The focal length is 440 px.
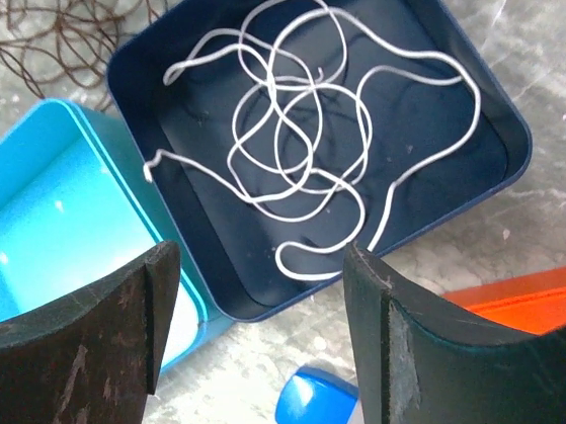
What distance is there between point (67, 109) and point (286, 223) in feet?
0.509

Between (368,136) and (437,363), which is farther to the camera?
(368,136)

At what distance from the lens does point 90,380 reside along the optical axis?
0.262 ft

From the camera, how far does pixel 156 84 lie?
30.5 centimetres

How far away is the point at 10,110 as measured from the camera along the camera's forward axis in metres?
0.354

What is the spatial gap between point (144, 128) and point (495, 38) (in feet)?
0.738

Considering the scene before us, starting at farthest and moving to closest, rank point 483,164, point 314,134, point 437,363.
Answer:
point 314,134, point 483,164, point 437,363

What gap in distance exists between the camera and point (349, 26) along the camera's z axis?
0.283 meters

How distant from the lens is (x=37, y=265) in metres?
0.339

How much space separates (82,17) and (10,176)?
0.136 m

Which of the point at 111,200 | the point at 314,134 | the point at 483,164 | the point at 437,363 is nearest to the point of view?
the point at 437,363

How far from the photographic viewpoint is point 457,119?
0.264 meters

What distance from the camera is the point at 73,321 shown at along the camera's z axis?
79 millimetres

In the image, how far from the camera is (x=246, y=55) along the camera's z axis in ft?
0.982

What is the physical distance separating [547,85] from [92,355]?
277mm

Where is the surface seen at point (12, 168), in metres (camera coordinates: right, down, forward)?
(-0.195, -0.031, 0.311)

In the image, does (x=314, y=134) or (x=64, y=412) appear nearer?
(x=64, y=412)

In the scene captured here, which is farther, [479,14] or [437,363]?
[479,14]

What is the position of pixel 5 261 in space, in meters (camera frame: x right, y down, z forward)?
(-0.222, 0.040, 0.347)

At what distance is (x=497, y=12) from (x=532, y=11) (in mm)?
19

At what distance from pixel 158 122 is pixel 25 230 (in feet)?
0.467

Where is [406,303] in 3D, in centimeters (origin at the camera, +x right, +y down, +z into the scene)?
(2.5, 1.8, 9.0)

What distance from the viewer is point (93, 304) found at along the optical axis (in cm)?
8.9
